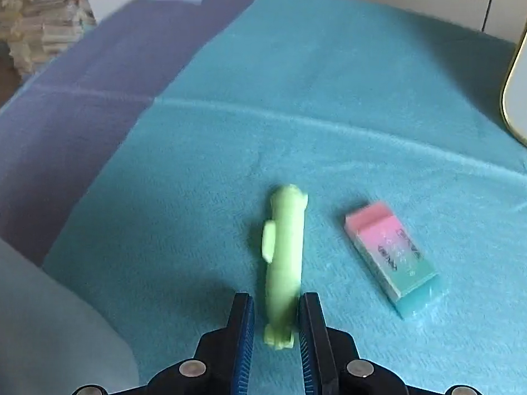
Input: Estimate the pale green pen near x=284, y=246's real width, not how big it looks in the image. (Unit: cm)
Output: It measures about 1.4 cm.
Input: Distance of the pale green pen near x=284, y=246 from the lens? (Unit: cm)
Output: About 13.1 cm.
